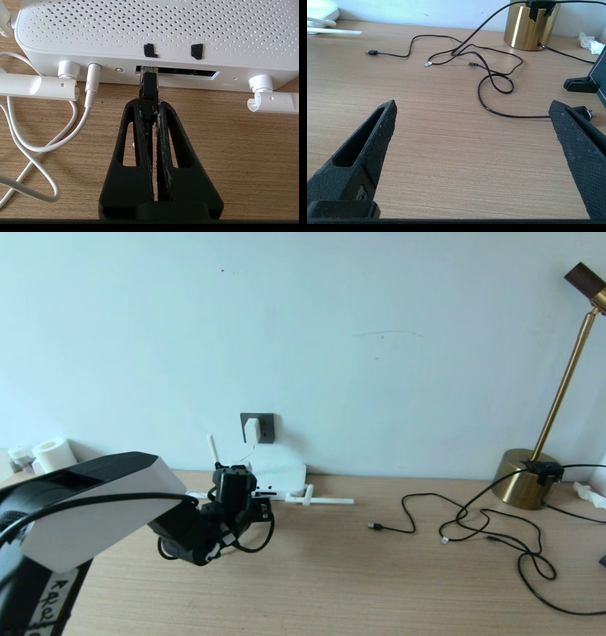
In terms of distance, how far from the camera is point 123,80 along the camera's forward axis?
0.487 ft

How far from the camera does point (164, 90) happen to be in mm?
158

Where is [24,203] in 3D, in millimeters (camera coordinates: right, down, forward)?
(-77, 56, 118)

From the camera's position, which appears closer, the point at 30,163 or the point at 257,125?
the point at 30,163

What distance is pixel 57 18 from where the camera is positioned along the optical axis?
124 millimetres

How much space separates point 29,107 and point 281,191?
0.18 m

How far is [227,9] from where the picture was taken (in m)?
0.14

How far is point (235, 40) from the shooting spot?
13.9 cm

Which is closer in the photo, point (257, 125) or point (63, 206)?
point (63, 206)

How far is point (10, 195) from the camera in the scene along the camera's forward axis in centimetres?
11.7

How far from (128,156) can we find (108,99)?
1.73 inches

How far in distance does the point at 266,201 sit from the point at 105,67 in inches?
5.51

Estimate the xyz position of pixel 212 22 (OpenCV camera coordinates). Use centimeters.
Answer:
(4.1, -6.0, 14.0)

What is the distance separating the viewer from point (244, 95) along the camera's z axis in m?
0.17

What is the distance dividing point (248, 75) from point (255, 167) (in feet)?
0.21

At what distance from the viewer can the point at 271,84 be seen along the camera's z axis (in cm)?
14.4

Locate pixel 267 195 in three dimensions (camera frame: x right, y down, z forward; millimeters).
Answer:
(79, 57, 144)

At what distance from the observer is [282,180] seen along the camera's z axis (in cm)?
14.9

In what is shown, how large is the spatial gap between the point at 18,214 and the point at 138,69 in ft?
0.39

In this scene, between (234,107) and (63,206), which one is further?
(234,107)
